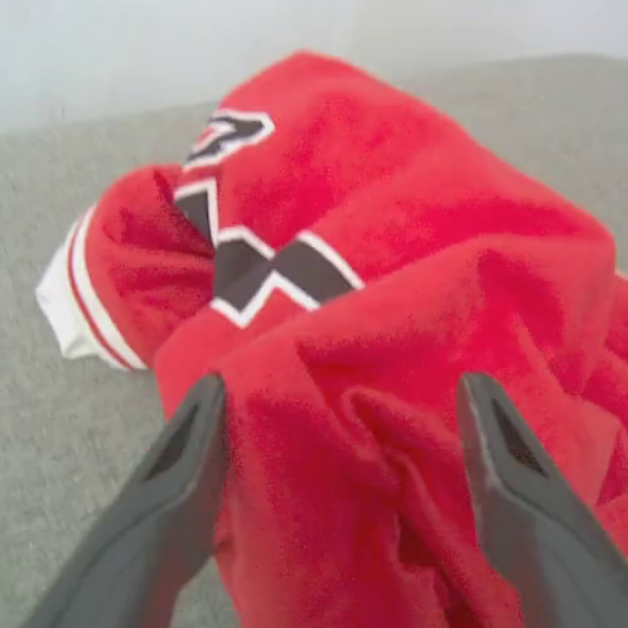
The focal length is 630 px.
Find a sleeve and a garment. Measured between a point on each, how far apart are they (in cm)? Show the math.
Sleeve: pixel (122, 288), depth ≈ 18.5 cm
Garment: pixel (341, 262), depth ≈ 15.5 cm
Offset in the image plane ≈ 6.6 cm
Depth offset = 18.5 - 15.5 = 3.0 cm
Distance = √(offset in the image plane² + depth offset²) = √(6.6² + 3.0²) = 7.2 cm
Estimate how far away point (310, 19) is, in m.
0.451
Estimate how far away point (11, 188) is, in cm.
26.4
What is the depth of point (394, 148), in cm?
18.6
